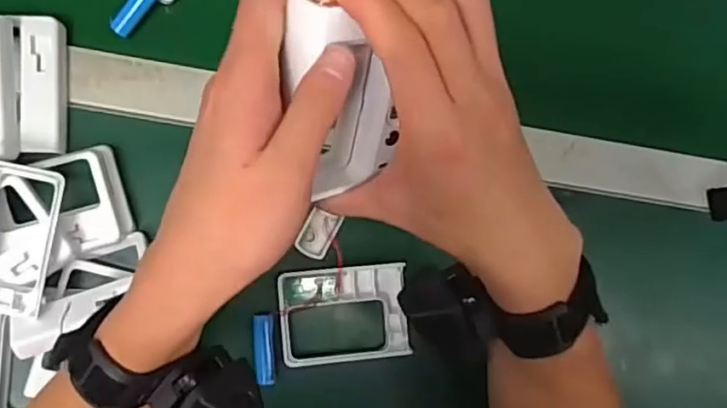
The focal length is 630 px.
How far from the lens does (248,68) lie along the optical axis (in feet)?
0.79

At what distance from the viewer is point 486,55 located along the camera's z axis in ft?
0.90

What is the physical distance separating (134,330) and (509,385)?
22.7cm

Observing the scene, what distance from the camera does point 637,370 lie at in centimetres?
51.2

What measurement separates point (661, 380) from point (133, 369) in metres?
0.43

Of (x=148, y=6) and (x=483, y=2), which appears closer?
(x=483, y=2)

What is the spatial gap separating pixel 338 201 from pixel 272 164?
70 mm

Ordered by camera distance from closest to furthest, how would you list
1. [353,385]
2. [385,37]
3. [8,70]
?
[385,37], [8,70], [353,385]

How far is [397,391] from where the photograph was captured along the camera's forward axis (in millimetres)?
484

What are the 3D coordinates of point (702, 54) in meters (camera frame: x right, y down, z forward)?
(0.245, -0.108, 0.484)

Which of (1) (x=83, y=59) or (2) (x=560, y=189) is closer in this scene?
(1) (x=83, y=59)

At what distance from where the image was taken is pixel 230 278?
0.25m

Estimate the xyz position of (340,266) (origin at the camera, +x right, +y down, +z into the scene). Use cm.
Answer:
(-1.7, 4.5, 45.1)

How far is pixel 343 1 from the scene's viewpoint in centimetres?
24.0

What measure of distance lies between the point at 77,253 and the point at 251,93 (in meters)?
0.23

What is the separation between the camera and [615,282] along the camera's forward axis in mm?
520

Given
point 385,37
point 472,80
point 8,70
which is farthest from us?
point 8,70

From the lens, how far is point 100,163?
1.353ft

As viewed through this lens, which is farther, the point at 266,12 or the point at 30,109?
the point at 30,109

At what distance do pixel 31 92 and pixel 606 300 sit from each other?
45.9 cm

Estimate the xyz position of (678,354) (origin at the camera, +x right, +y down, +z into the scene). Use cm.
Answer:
(25.6, 12.4, 52.9)

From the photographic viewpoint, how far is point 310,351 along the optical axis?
456 mm

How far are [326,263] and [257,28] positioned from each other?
234 millimetres
